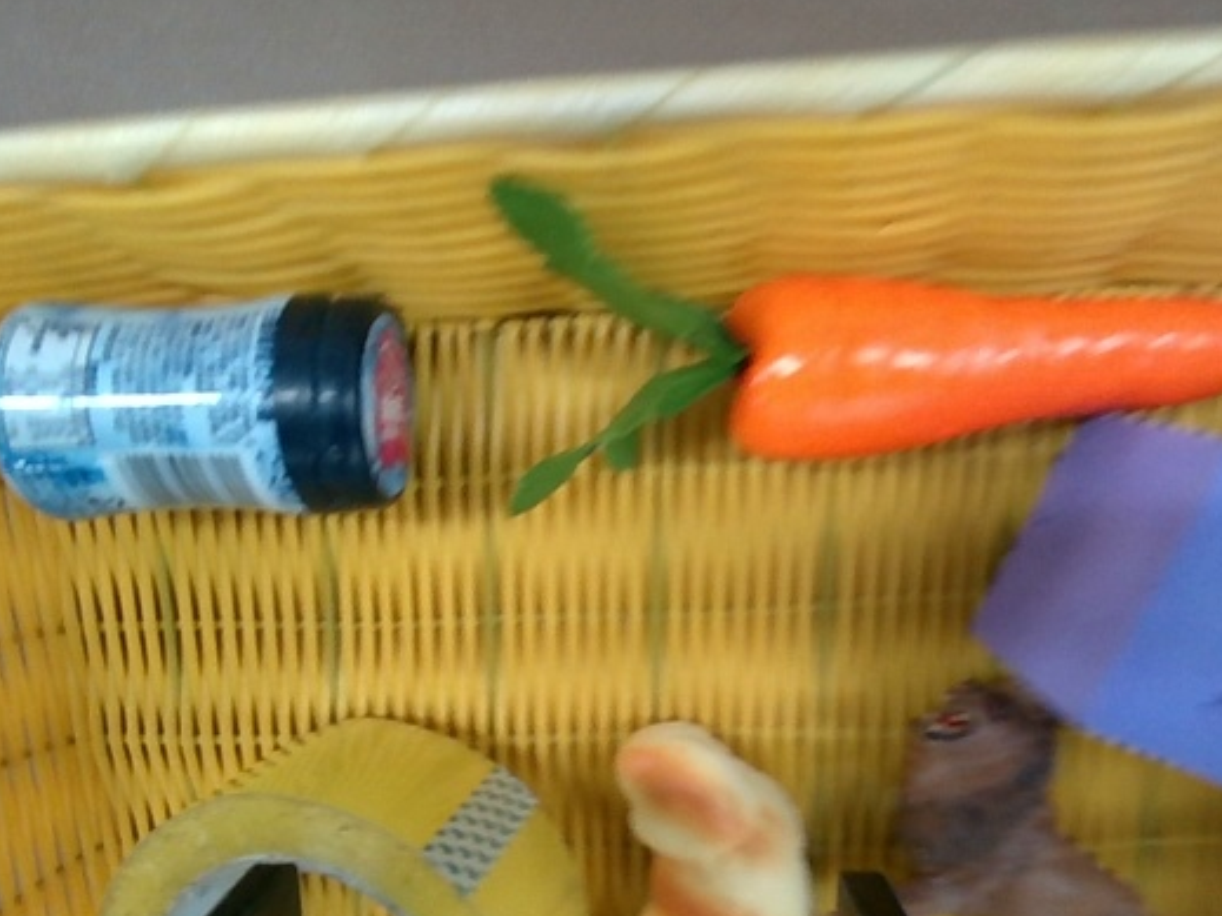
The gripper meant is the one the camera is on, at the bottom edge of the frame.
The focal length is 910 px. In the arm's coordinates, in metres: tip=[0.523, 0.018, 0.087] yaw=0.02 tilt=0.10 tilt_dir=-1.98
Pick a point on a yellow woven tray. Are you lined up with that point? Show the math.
Yellow woven tray: pixel (582, 698)
Spot straight below the gripper: (606, 715)
Offset right in the image ≈ -0.006 m
Offset up in the image ≈ 0.004 m
Image right, in the arm's axes = (cos(yaw), sin(yaw)) = (cos(0.02), sin(0.02)) = (1.000, 0.020)
Image up, in the arm's axes = (-sin(yaw), cos(yaw)) = (-0.020, 1.000)
Move = offset right · image right + offset up · image up = -0.006 · (1.000, 0.020) + 0.004 · (-0.020, 1.000) = (-0.006, 0.004) m
Goal = tip + move = (0.523, 0.018) + (-0.006, 0.004) = (0.517, 0.022) m
Distance to move = √((-0.006)² + 0.004²) = 0.007 m
Lined up (within 0.02 m)? 0.007 < 0.02, so yes
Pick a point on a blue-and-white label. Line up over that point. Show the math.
Blue-and-white label: pixel (196, 403)
Spot straight below the gripper: (606, 715)
Offset right in the image ≈ -0.079 m
Offset up in the image ≈ 0.086 m
Image right, in the arm's axes = (cos(yaw), sin(yaw)) = (cos(0.02), sin(0.02)) = (1.000, 0.020)
Image up, in the arm's axes = (-sin(yaw), cos(yaw)) = (-0.020, 1.000)
Move = offset right · image right + offset up · image up = -0.079 · (1.000, 0.020) + 0.086 · (-0.020, 1.000) = (-0.081, 0.084) m
Goal = tip + move = (0.523, 0.018) + (-0.081, 0.084) = (0.442, 0.102) m
Distance to move = √((-0.081)² + 0.084²) = 0.117 m
Lined up to begin with (within 0.02 m)? 0.117 ≥ 0.02, so no
